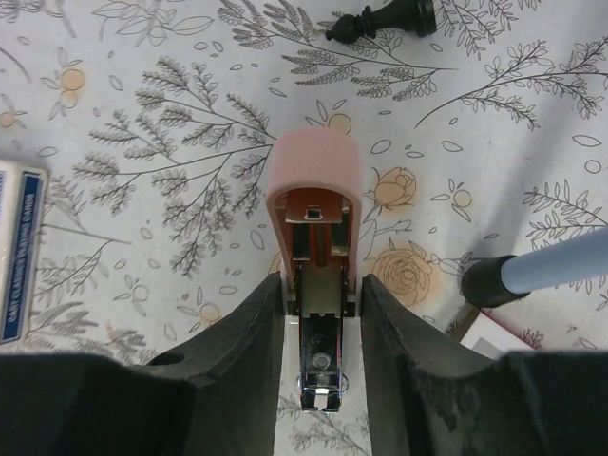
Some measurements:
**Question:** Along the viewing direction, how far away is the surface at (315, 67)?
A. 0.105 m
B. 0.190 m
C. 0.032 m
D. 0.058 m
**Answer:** B.

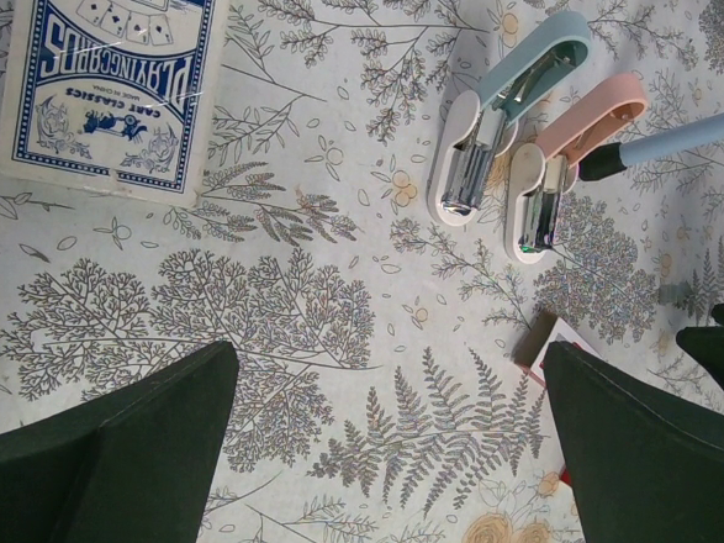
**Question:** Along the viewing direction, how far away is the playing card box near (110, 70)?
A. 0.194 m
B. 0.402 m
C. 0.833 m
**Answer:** A.

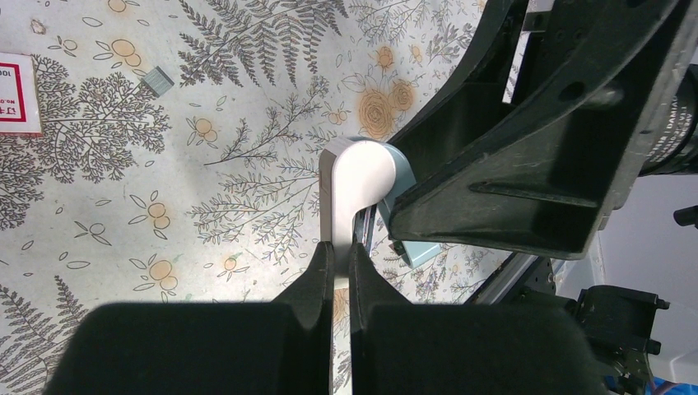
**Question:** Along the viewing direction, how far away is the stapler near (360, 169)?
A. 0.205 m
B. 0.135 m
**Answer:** B.

